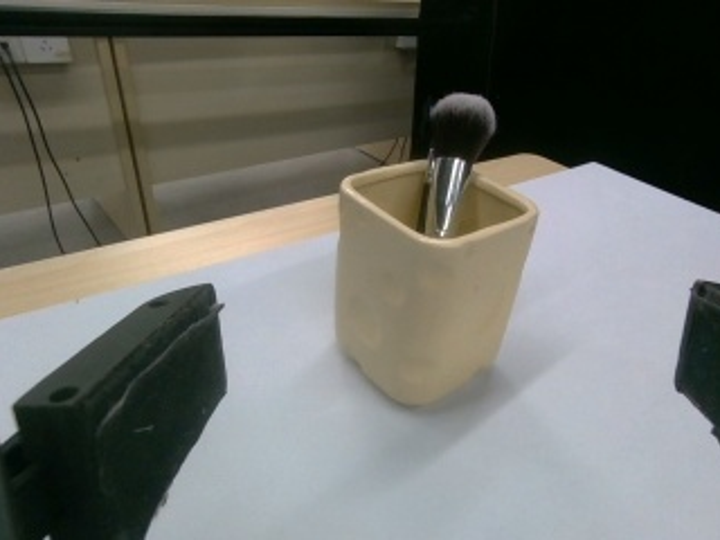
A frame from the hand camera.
Operator: How far away from the viewer does the point at (388, 309) sit?
Robot: 9.3 inches
Operator: Find the depth of the point at (257, 138).
Robot: 60.1 inches
Operator: Please estimate how far the point at (484, 50) lies from the point at (388, 309).
Robot: 52.0 inches
Operator: Could you estimate how far the point at (68, 325) is from the camera?
Robot: 12.1 inches
Operator: The point at (86, 145) — depth?
Robot: 49.5 inches
